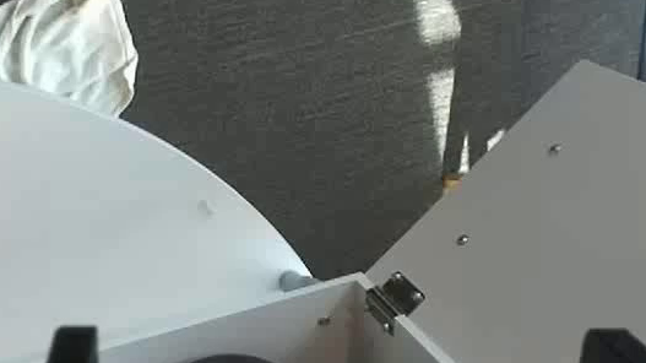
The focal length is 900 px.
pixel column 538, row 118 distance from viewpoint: 78.2 centimeters
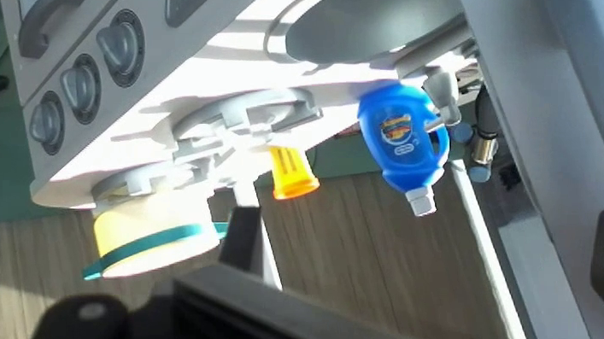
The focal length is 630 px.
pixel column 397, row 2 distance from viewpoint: 40.6 centimeters
